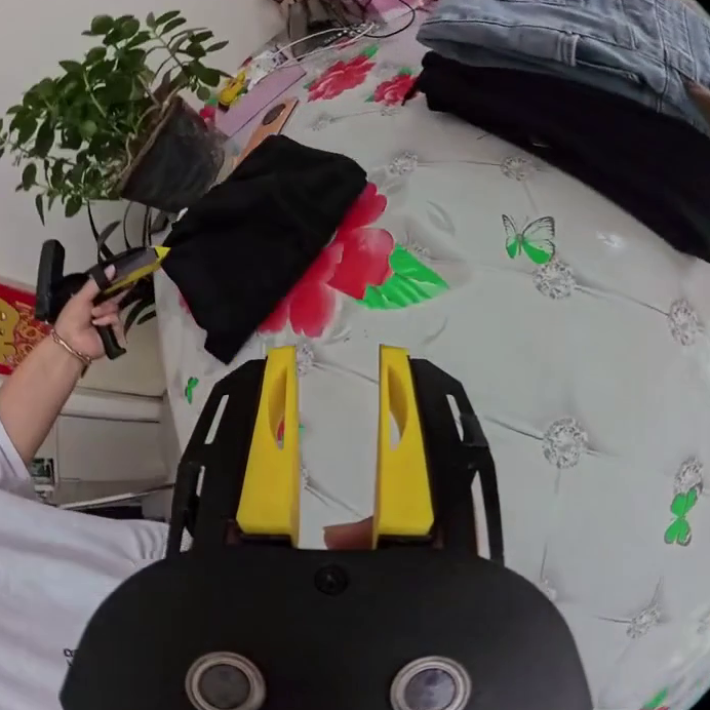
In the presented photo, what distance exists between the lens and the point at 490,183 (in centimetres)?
25.8

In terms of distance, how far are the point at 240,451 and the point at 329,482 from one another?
21.8 cm

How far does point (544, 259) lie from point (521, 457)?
165 mm

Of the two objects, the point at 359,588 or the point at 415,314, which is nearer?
the point at 359,588

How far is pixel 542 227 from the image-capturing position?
226mm

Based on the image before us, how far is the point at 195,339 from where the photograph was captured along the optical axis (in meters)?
0.443

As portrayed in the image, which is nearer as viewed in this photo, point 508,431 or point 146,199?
point 508,431

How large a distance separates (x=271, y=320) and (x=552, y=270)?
12.44 inches

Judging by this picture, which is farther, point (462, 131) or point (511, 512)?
point (462, 131)

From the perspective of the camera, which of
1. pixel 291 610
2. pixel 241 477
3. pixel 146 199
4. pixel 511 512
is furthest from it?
pixel 146 199

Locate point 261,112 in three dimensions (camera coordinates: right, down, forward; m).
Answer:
(-0.209, -0.601, 0.540)

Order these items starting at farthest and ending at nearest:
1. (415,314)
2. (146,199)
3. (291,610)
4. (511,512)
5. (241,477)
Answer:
1. (146,199)
2. (415,314)
3. (511,512)
4. (241,477)
5. (291,610)

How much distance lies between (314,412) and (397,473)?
23.2 cm

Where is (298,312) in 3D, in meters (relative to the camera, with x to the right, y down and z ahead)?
(-0.068, -0.051, 0.341)

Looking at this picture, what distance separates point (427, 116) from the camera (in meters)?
0.312

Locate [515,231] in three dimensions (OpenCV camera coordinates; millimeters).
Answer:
(153, -113, 238)

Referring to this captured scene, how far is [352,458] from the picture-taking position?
0.866ft

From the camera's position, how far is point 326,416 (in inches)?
11.35

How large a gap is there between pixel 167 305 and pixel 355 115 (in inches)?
20.28

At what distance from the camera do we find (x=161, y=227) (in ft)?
2.132

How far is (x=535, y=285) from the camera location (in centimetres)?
22.1

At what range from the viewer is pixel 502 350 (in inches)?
8.83

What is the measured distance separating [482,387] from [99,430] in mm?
2454
